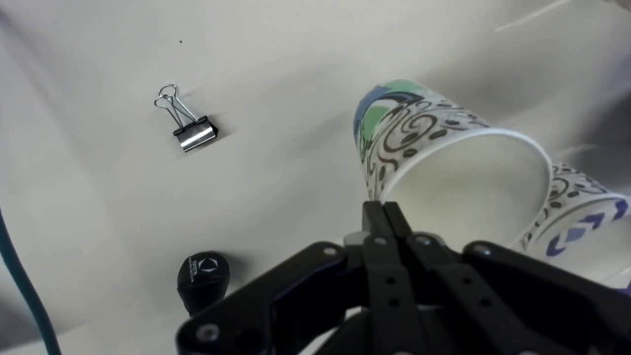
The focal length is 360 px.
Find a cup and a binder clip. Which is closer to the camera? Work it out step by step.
Cup: pixel (417, 128), depth ≈ 17.8 cm
Binder clip: pixel (193, 133), depth ≈ 31.3 cm
Comparison: 17.8 < 31.3
Closer: cup
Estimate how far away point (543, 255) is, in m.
0.248
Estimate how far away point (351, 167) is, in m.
0.365
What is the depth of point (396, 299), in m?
0.091
